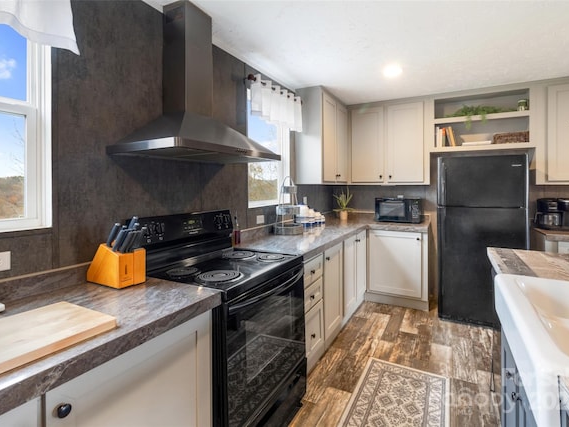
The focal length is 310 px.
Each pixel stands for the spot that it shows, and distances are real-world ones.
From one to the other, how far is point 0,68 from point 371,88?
118 inches

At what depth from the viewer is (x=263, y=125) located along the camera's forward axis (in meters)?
2.89

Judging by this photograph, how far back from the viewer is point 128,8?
160cm

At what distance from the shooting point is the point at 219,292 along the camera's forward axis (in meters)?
1.28

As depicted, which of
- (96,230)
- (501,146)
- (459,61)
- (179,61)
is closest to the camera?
(96,230)

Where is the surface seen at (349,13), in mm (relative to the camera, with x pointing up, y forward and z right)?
(1214, 1879, 393)

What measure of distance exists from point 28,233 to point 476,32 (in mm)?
2831

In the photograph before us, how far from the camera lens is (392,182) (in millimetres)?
3751

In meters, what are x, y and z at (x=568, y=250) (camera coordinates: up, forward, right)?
(-0.31, 2.61, 2.39)

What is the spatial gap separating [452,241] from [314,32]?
2283 mm

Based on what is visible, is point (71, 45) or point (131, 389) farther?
point (71, 45)

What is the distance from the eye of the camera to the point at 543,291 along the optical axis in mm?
1223

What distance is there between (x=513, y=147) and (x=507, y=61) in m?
0.93

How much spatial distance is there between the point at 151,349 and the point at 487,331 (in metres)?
3.02

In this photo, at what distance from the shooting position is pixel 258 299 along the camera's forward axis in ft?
4.82

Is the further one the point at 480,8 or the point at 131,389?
the point at 480,8

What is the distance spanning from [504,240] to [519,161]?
0.72m

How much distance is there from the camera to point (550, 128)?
3.00 metres

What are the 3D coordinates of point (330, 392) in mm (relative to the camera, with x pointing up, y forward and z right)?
(-1160, 2006, 297)

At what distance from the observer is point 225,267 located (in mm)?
1711

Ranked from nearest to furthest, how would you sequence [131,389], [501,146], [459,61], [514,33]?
[131,389] → [514,33] → [459,61] → [501,146]

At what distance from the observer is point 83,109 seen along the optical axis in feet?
4.62
